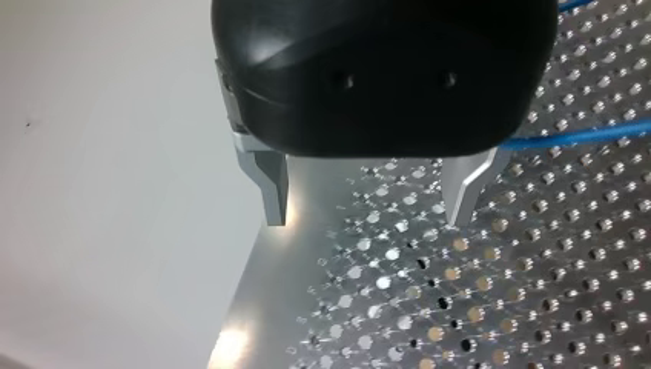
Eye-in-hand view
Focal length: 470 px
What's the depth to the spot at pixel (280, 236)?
The camera is 32.3cm from the spot at pixel (280, 236).
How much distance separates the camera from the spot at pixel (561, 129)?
Maybe 32.0cm.
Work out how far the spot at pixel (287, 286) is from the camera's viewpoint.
31.3cm from the camera.
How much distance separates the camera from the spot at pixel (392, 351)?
Its depth is about 29.5cm.
